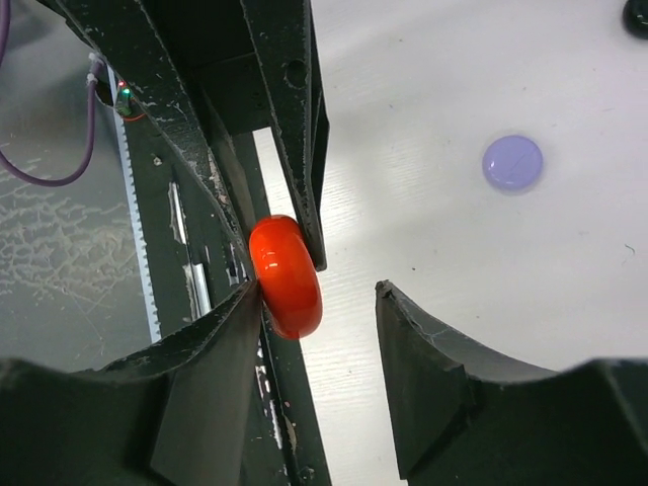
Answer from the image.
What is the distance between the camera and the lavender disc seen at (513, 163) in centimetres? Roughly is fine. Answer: 34
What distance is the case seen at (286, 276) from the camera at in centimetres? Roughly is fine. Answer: 14
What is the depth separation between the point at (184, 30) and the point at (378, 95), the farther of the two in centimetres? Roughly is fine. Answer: 26
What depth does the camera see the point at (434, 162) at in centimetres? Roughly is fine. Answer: 38
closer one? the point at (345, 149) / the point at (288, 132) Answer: point at (288, 132)
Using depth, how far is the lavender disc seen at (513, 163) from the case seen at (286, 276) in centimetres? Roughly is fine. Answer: 28
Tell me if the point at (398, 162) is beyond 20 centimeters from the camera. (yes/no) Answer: yes
